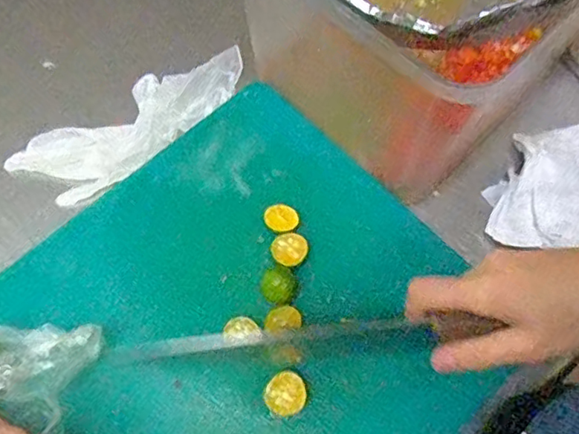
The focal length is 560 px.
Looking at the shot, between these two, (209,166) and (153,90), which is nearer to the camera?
(209,166)

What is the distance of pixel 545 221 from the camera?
16.61 inches

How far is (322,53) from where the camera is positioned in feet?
1.514

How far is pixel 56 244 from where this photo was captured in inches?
16.19

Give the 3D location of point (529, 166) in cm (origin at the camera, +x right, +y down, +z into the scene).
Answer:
(18.7, -4.0, 43.7)

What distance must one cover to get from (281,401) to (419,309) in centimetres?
11.7

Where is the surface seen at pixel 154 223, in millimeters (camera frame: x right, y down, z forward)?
(-103, 5, 420)

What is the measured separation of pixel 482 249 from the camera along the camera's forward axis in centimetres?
43.5

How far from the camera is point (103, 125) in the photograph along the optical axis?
0.475 meters

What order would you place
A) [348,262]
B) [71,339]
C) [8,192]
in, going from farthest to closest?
[8,192], [348,262], [71,339]

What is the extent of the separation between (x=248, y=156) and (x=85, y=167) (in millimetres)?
135

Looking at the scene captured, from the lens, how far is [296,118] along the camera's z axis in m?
0.453

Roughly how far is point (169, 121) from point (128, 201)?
8.1 centimetres

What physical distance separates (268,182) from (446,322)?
0.604 feet

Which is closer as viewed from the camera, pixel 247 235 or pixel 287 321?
pixel 287 321

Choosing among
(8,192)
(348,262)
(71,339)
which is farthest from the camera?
(8,192)

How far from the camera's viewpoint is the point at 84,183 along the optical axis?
0.447 m

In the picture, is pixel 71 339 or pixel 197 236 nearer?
pixel 71 339

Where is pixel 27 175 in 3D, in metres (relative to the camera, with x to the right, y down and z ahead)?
(-0.216, -0.034, 0.455)

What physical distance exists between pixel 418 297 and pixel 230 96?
26.0cm

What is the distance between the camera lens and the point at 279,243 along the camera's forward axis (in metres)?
0.403

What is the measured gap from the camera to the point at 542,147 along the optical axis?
1.449 feet

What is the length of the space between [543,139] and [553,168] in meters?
0.025
